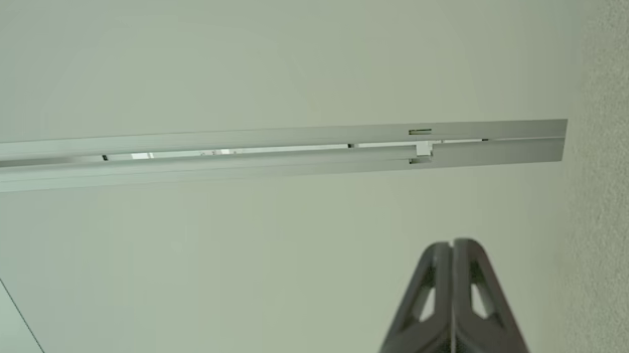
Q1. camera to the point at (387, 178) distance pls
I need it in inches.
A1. That's 32.7 inches.

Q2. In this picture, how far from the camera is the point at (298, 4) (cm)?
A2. Roughly 73.2 centimetres from the viewpoint.

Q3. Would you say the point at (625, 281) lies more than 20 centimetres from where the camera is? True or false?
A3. True.

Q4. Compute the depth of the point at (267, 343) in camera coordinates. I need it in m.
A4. The point at (267, 343) sits about 1.041 metres away.

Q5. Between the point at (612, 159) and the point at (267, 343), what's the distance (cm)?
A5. I'd say 88.6 centimetres.

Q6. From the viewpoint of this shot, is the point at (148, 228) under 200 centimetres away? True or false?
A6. True.

